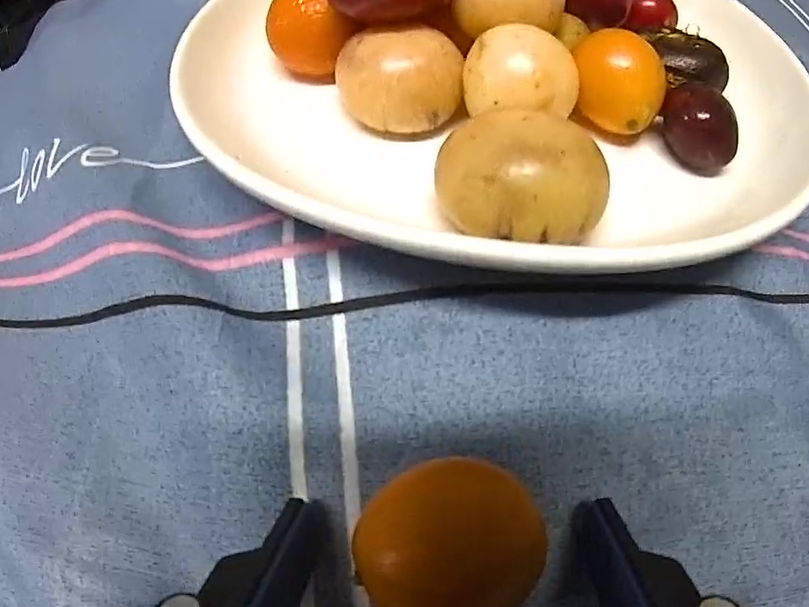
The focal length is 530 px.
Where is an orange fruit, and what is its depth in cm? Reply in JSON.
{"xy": [449, 545], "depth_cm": 9.4}
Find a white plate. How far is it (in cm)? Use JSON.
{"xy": [242, 110], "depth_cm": 15.9}
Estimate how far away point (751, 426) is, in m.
0.132
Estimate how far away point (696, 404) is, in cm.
13.5
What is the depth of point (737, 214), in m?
0.139
